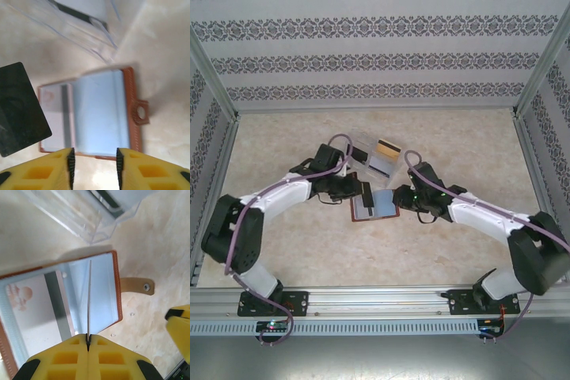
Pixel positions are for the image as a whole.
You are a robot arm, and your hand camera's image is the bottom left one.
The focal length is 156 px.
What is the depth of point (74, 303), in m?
0.177
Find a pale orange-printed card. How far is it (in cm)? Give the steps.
Position in the image: (28, 309)
Edges: (16, 321), (53, 309)
Size in pixels = sqrt((53 - 16)**2 + (321 - 309)**2) = 39 px
True size ~ 3.6 cm
Depth = focal length * true size / size in pixels = 156 * 3.6 / 39 = 14.4 cm
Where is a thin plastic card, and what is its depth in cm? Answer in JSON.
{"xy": [89, 301], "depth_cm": 18.4}
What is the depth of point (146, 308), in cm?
28.8
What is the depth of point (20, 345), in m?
0.145
